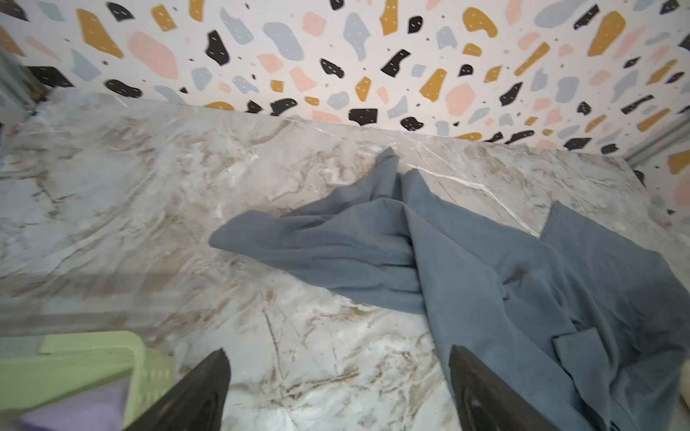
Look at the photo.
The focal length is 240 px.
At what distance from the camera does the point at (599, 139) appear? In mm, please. about 540mm
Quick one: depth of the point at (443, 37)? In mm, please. about 357mm
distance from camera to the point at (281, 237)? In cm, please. about 30.1cm
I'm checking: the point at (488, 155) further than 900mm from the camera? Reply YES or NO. NO
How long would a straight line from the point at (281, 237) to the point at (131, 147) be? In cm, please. about 25.2cm
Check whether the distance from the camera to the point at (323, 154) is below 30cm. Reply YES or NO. NO
